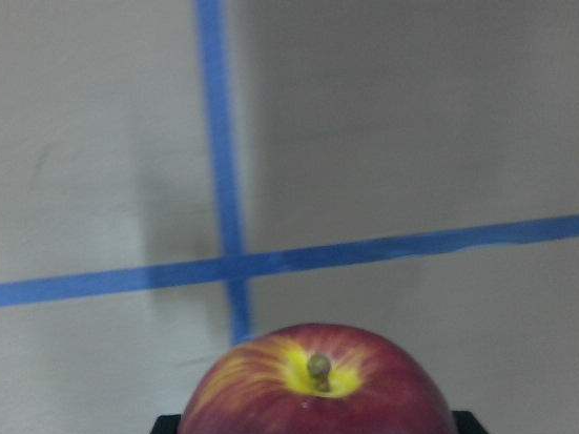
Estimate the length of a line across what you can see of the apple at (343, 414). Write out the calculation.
Physical size: about 7.0 cm
Endpoints: (183, 414), (451, 414)
Size in pixels = 451 - 183 = 268 px
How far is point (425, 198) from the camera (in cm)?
22.2
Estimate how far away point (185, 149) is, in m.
0.208
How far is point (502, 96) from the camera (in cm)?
21.3
